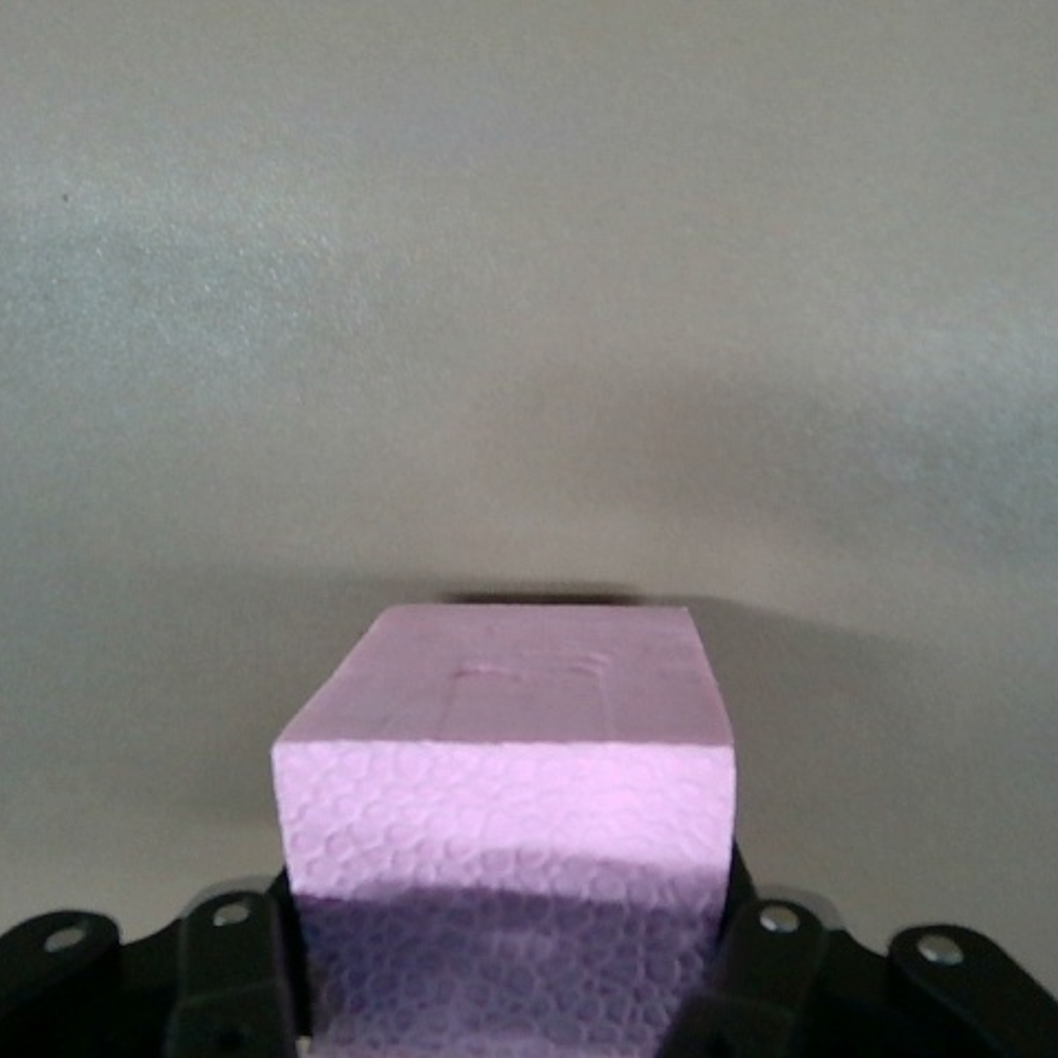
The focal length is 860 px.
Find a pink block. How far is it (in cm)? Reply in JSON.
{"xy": [510, 781], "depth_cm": 11.1}
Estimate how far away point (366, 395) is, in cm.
17.9
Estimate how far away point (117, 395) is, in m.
0.180
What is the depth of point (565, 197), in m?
0.171
